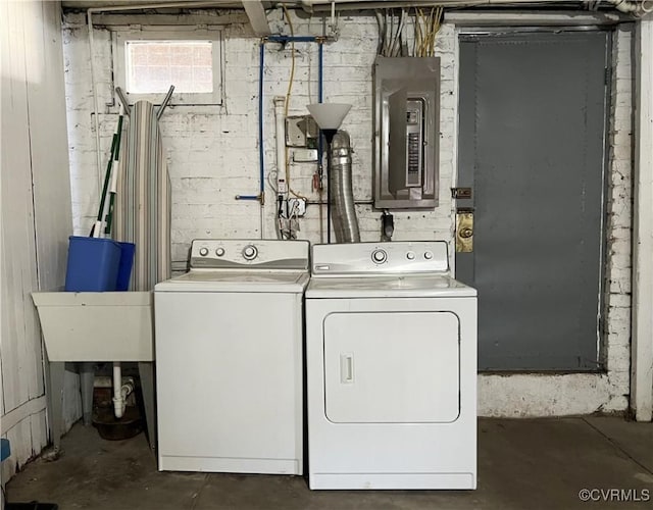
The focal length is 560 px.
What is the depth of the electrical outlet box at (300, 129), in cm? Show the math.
Opposite edges: (285, 131), (319, 131)
Physical span ~ 18.4 cm
Span in pixels = 319 - 285 = 34 px
Depth = focal length * physical span / span in pixels = 560 * 18.4 / 34 = 303.1 cm
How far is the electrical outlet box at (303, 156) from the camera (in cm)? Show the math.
Opposite edges: (292, 155), (317, 155)
Physical span ~ 14.0 cm
Span in pixels = 317 - 292 = 25 px
Depth = focal length * physical span / span in pixels = 560 * 14.0 / 25 = 313.6 cm
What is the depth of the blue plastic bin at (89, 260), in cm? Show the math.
Opposite edges: (67, 263), (119, 263)
Physical span ~ 24.4 cm
Span in pixels = 119 - 67 = 52 px
Depth = focal length * physical span / span in pixels = 560 * 24.4 / 52 = 262.8 cm
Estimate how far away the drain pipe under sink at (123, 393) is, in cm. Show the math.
Opposite edges: (119, 362), (119, 418)
Physical span ~ 27.9 cm
Span in pixels = 418 - 362 = 56 px
Depth = focal length * physical span / span in pixels = 560 * 27.9 / 56 = 279.0 cm
